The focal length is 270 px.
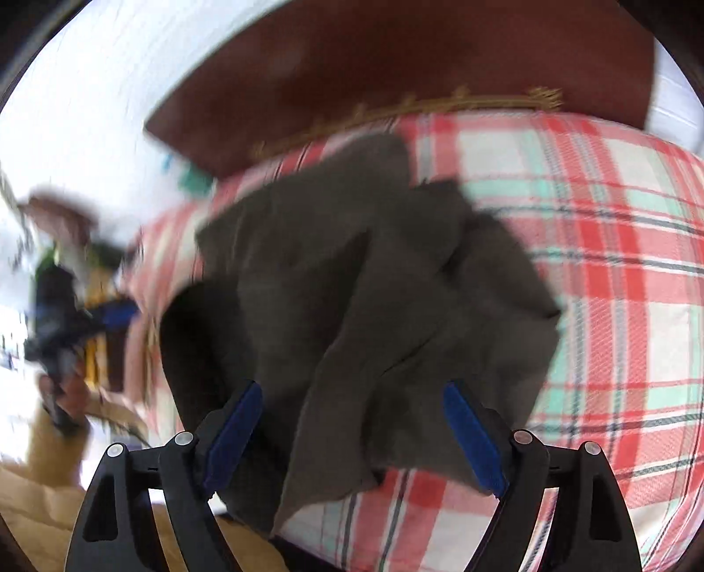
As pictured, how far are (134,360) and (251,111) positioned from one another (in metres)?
0.576

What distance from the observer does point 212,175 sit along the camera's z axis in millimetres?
491

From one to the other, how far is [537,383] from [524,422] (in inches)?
1.33

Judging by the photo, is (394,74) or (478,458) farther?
(394,74)

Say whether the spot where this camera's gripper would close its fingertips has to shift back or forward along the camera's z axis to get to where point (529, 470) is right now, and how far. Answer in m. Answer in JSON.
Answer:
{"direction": "back", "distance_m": 0.080}

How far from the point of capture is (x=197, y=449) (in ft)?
0.200

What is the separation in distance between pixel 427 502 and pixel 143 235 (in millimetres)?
1081

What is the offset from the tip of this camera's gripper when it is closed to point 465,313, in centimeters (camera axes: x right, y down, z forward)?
(9.2, -2.9, 8.0)

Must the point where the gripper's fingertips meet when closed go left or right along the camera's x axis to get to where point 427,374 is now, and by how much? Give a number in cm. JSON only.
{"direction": "right", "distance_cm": 5.8}

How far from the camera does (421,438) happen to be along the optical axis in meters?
0.193

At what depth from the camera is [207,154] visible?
1.386ft

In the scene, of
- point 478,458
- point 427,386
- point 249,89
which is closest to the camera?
point 478,458

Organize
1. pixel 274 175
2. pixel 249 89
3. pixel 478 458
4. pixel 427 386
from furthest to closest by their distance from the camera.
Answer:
pixel 274 175, pixel 249 89, pixel 427 386, pixel 478 458

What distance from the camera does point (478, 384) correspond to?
0.188m

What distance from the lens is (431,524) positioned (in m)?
0.194

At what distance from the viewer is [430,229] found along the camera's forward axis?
22.9cm

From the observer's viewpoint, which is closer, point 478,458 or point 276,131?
point 478,458

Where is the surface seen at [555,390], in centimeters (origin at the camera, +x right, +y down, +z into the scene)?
(18.4, 7.8, 18.5)

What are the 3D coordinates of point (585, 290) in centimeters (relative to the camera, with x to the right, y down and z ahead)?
(22.4, -1.3, 18.8)

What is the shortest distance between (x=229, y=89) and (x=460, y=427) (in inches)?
18.61

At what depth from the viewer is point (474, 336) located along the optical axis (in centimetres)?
20.2

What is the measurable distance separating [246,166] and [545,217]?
52.0cm

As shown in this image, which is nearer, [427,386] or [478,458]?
[478,458]

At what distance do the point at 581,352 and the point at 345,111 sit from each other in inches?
16.81

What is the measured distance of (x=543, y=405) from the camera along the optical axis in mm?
187

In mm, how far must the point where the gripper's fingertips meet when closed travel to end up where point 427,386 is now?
97

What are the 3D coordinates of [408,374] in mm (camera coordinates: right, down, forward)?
(44, 57, 210)
